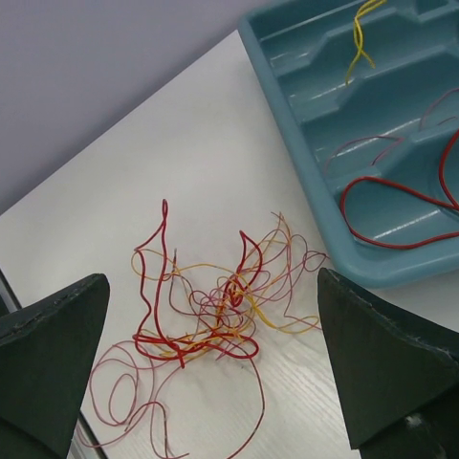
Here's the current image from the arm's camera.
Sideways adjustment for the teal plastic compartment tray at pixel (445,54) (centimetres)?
24.5 centimetres right.
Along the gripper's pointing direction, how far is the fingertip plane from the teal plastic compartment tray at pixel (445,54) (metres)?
Approximately 0.323 metres.
